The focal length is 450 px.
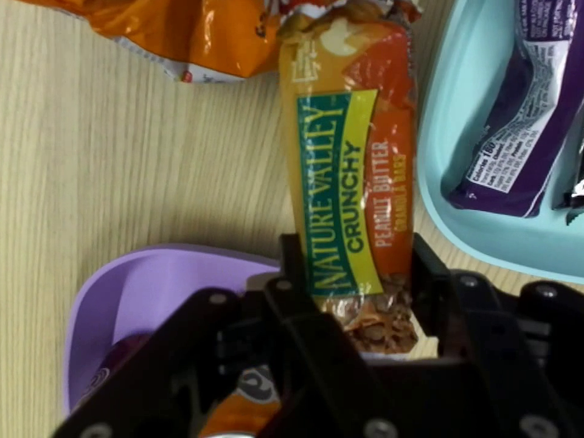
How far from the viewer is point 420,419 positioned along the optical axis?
8.4 cm

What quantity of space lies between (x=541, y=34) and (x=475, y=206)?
82 mm

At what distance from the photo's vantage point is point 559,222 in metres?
0.253

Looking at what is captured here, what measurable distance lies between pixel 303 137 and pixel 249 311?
0.056 metres

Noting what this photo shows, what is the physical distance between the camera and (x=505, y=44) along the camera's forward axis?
0.220 meters

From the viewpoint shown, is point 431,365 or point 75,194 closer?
point 431,365

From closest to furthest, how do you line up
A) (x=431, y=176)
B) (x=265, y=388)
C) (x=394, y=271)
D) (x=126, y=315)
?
(x=394, y=271) < (x=265, y=388) < (x=431, y=176) < (x=126, y=315)

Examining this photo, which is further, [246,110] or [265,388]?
[246,110]

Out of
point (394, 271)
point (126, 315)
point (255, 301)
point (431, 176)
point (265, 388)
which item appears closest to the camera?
point (255, 301)

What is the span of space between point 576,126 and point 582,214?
0.053 m

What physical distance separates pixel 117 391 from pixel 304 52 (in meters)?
0.102

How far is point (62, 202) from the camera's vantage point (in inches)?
9.90

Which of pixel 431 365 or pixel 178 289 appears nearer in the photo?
pixel 431 365

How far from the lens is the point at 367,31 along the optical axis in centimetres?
12.9

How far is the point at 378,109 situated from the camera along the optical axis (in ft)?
0.449

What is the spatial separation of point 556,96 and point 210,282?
201 millimetres

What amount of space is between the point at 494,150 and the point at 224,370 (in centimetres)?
17.3

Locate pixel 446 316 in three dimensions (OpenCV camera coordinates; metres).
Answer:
(0.042, 0.027, 0.125)

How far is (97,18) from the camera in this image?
0.594 ft

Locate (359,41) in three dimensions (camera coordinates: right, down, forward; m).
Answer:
(0.019, -0.051, 0.130)

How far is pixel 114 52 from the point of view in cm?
22.0

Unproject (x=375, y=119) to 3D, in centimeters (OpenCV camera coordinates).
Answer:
(2.5, -3.0, 13.8)

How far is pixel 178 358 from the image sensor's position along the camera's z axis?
0.096m
